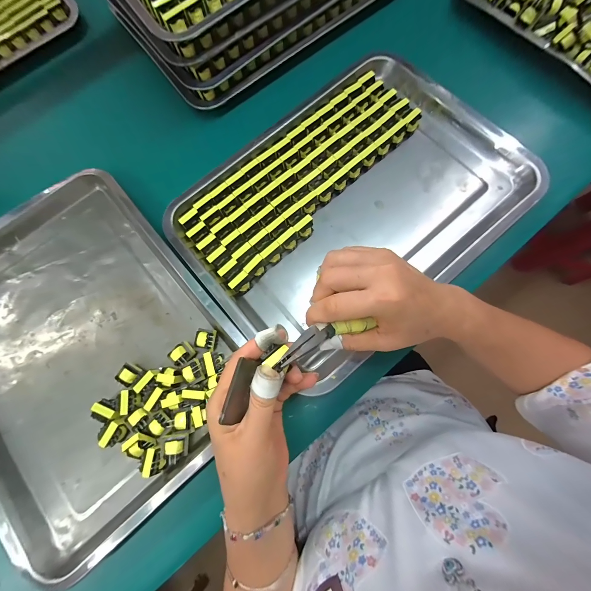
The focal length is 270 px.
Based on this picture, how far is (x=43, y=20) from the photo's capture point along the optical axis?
15.86 inches

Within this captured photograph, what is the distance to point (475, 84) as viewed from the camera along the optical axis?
440 mm

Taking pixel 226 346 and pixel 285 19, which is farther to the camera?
pixel 285 19

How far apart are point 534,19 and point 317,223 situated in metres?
0.399

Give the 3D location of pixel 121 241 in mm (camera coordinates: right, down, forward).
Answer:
(-221, -69, 339)

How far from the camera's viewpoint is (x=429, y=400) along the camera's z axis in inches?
14.41

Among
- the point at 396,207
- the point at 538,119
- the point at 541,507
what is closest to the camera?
the point at 541,507

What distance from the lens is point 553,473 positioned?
199mm

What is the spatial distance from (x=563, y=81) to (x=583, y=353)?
33.8cm

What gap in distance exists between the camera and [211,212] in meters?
0.317

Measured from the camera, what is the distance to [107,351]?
1.014ft

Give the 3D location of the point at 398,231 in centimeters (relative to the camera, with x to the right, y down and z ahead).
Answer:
(12.7, -7.9, 32.7)

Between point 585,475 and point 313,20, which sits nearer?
point 585,475

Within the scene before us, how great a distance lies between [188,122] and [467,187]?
20.30 inches

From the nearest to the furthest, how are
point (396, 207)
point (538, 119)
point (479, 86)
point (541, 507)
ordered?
1. point (541, 507)
2. point (396, 207)
3. point (538, 119)
4. point (479, 86)

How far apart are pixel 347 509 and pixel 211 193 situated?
368 millimetres

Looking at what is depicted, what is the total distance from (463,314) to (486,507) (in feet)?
0.470

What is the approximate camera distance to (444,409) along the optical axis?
1.158 ft

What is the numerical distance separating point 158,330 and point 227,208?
16.6cm

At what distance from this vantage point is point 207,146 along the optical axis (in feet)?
1.828

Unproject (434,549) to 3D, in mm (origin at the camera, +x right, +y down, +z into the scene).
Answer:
(102, 185, 194)

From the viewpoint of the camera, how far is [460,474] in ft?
0.744

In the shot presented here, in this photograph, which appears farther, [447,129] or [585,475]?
[447,129]
